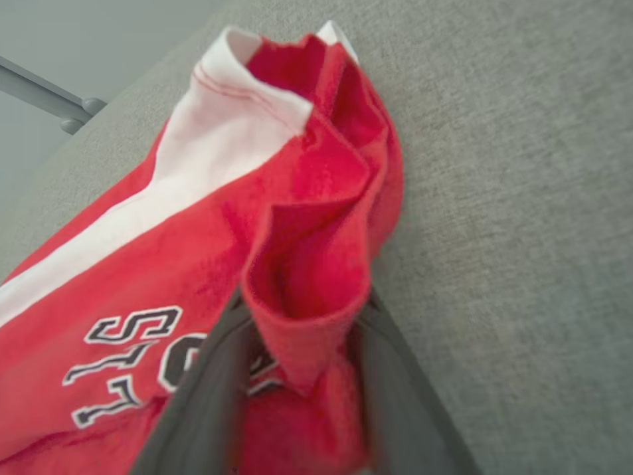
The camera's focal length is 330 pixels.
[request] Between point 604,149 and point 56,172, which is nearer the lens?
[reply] point 604,149
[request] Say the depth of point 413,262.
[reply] 3.2 inches
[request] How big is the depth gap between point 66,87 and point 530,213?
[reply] 16.2 inches
